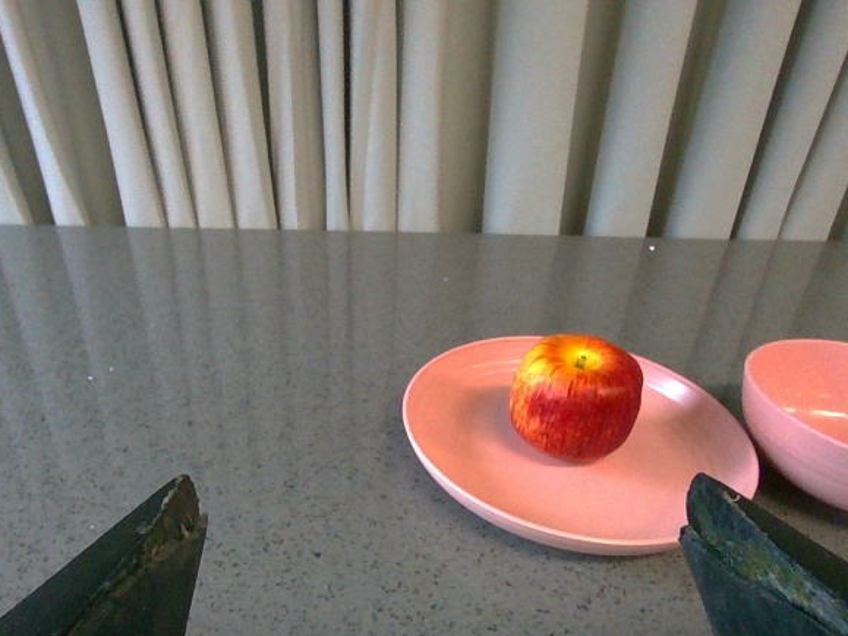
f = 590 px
Is the apple inside a full-height crop that spans from the image's right edge to the gripper? Format: JSON
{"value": "yes"}
Which way must the camera pan, left or right, for the wide pink plate located at 618,504 to leave the frame without ever passing the middle? Format: JSON
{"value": "left"}
To place a caption next to the apple inside the gap between the apple and the gripper, should it sit to the right or left of the apple? Format: JSON
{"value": "left"}
